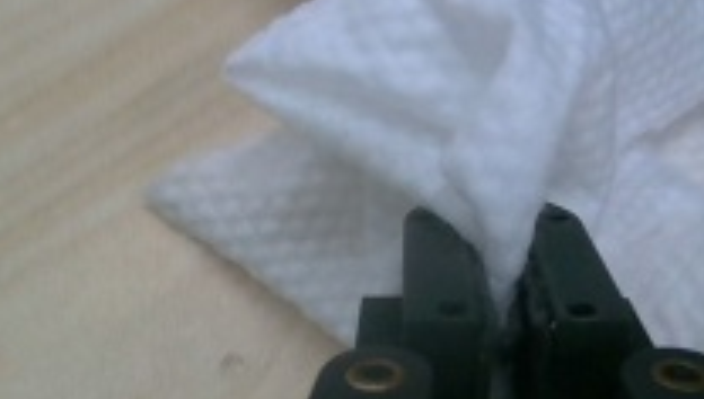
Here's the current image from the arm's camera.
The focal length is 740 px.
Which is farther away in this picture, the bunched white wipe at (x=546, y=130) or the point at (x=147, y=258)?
point at (x=147, y=258)
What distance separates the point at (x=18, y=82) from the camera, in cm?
13.2
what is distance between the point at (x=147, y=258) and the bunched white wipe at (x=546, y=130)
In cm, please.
6.8
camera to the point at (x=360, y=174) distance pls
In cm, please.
10.1
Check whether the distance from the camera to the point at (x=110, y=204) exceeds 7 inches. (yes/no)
No
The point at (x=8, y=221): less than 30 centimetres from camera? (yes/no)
Yes
